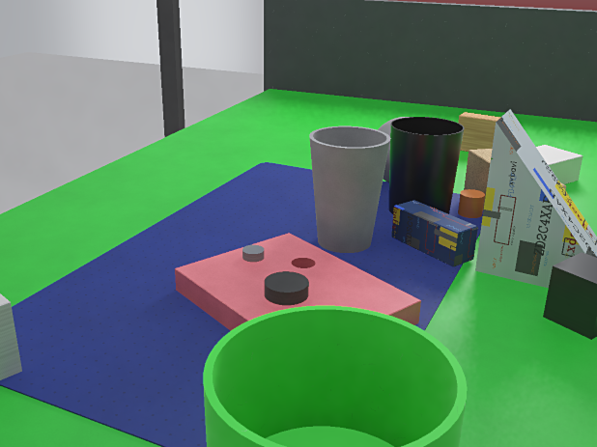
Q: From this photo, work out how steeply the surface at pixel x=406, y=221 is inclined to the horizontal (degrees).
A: 90
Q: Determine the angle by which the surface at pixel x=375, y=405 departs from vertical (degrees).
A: 1
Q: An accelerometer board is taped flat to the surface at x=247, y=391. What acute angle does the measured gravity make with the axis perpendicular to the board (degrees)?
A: 89
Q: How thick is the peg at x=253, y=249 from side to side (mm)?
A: 17
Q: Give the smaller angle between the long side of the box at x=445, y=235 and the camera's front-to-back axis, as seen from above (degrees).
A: 37
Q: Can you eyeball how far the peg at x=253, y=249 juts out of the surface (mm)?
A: 7
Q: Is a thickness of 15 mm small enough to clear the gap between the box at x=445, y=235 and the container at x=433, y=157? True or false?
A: True.
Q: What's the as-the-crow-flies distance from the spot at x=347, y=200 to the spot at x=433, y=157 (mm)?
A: 112
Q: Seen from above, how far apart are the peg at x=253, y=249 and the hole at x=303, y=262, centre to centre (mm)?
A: 40
